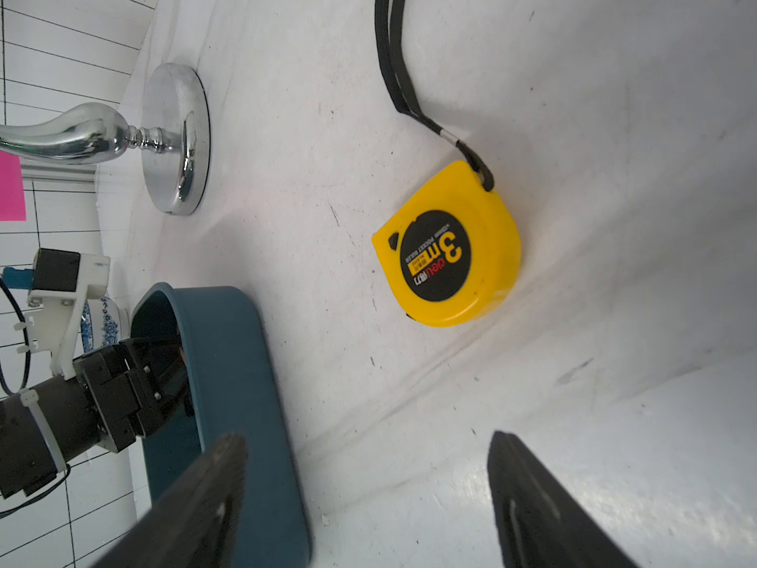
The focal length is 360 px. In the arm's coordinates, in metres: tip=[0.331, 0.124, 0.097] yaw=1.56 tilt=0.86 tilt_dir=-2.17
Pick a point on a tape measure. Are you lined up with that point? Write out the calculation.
Tape measure: at (449, 243)
Where the gripper would land if lowered vertically: (502, 372)
Offset right in the picture: about -0.011 m
Offset up in the picture: about 0.052 m
Picture right, in the arm's axes = (cos(yaw), sin(yaw)) = (cos(1.56), sin(1.56)) = (0.011, 1.000)
Picture up, in the arm's axes = (-sin(yaw), cos(yaw)) = (-1.000, 0.011)
Move = offset right * picture right + offset up * picture up = -0.011 * (0.011, 1.000) + 0.052 * (-1.000, 0.011) = (-0.052, -0.010) m
New position = tip + move = (0.331, 0.124) + (-0.052, -0.010) = (0.279, 0.114) m
Distance to move = sqrt((-0.052)^2 + (-0.010)^2) = 0.053 m
Lined up (within 0.02 m)? 0.053 >= 0.02, so no
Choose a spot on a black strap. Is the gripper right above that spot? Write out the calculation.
Black strap: at (389, 5)
Where the gripper would land if lowered vertically: (502, 372)
Offset right in the picture: about -0.057 m
Offset up in the picture: about 0.163 m
Picture right, in the arm's axes = (cos(yaw), sin(yaw)) = (cos(1.56), sin(1.56)) = (0.011, 1.000)
Picture up, in the arm's axes = (-sin(yaw), cos(yaw)) = (-1.000, 0.011)
Move = offset right * picture right + offset up * picture up = -0.057 * (0.011, 1.000) + 0.163 * (-1.000, 0.011) = (-0.164, -0.055) m
New position = tip + move = (0.331, 0.124) + (-0.164, -0.055) = (0.167, 0.069) m
Distance to move = sqrt((-0.164)^2 + (-0.055)^2) = 0.173 m
Lined up (within 0.02 m)? 0.173 >= 0.02, so no
